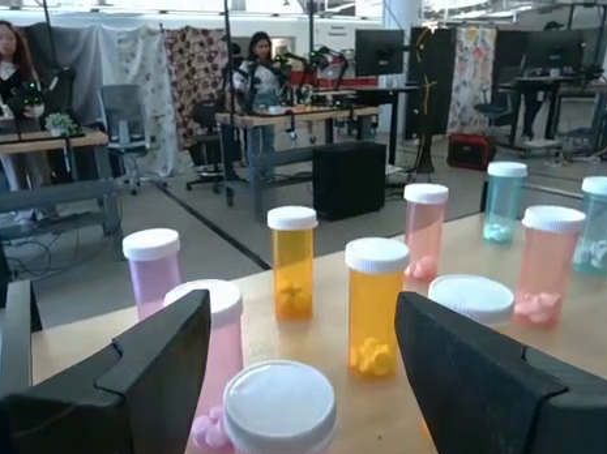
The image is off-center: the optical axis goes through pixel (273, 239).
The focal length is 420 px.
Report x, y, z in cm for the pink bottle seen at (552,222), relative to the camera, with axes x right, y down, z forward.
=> (13.9, -0.8, 20.8)
